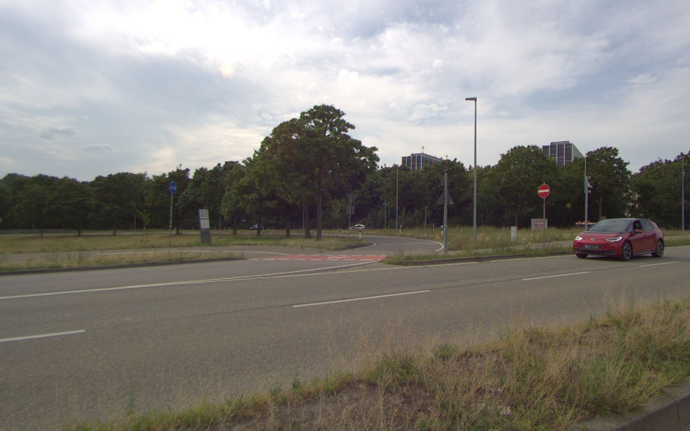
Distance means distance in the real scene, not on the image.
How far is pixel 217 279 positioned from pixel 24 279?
5.00m

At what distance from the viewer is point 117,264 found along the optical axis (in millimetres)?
13459

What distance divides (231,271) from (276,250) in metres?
8.59

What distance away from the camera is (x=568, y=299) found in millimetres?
7045

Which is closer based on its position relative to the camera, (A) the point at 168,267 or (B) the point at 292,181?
(A) the point at 168,267

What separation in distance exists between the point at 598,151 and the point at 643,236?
45611 mm

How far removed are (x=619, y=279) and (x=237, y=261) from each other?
38.6ft

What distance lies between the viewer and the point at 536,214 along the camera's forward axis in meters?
65.2

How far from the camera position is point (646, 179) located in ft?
190

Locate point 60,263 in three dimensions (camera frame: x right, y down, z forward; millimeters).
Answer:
(-9055, 1464, 12832)

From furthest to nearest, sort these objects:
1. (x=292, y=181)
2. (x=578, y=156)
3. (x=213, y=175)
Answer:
1. (x=213, y=175)
2. (x=578, y=156)
3. (x=292, y=181)

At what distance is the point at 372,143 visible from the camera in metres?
33.1

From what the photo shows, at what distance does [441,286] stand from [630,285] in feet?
13.5

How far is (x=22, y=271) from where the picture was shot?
38.8ft

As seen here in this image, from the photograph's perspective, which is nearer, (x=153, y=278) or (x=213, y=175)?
(x=153, y=278)

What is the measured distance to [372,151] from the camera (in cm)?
3442

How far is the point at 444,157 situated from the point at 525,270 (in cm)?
5893

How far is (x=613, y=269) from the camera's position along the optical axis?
11.0m

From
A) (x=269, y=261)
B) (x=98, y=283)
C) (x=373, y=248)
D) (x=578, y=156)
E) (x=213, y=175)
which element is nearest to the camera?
(x=98, y=283)

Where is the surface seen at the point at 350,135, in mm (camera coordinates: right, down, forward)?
(418, -6428, 32827)

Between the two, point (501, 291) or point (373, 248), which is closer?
point (501, 291)

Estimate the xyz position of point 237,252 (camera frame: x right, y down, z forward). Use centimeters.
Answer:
(-469, 154, 1746)

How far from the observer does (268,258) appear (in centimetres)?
1573
